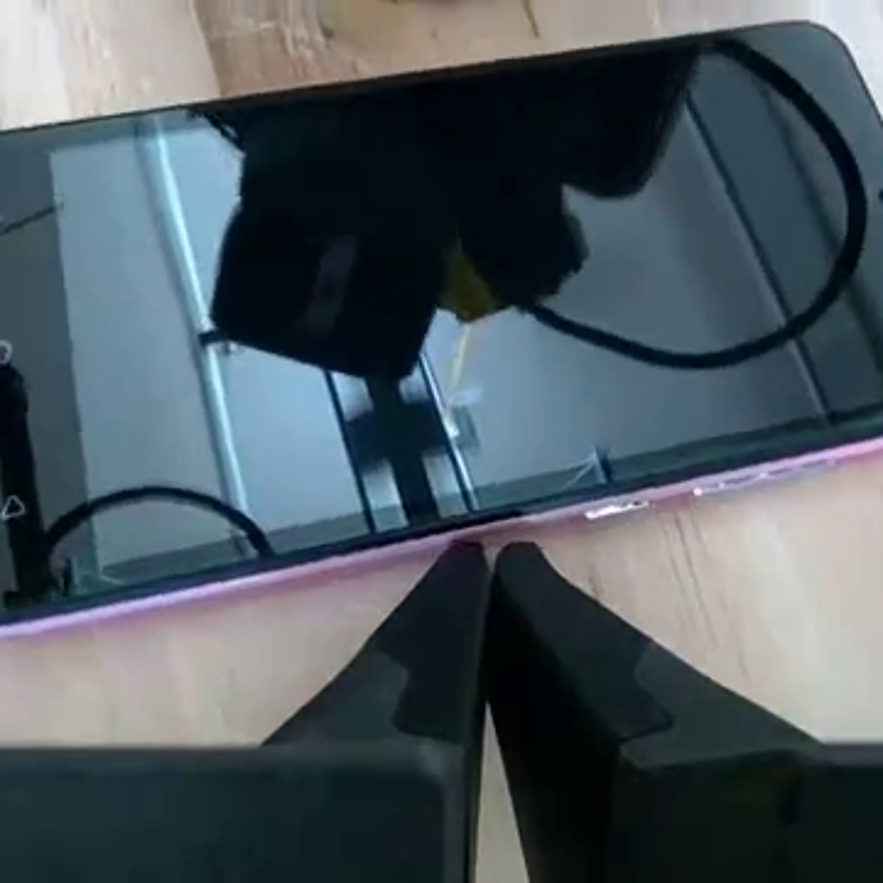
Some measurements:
| lateral correction for the phone seen at (582, 234) | right by 17 mm |
| gripper-frame up/down to the phone seen at (582, 234) | up by 41 mm |
